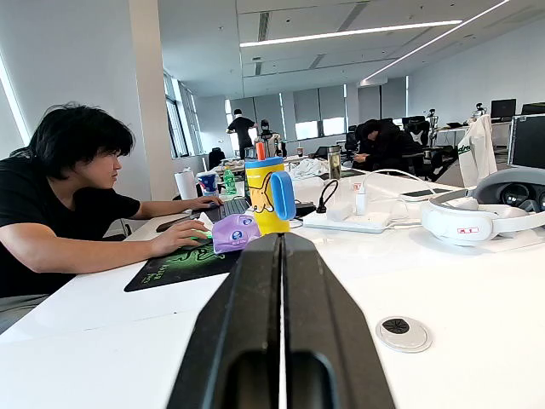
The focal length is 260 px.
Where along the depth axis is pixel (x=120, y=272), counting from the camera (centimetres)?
61.5 cm.
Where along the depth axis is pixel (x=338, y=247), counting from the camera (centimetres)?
57.2 cm.
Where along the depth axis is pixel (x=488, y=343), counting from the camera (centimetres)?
27.4 cm.
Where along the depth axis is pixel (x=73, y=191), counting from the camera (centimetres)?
77.4 cm.
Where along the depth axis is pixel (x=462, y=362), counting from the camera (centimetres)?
25.7 cm.
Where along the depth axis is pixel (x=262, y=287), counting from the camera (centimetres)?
6.7 cm.
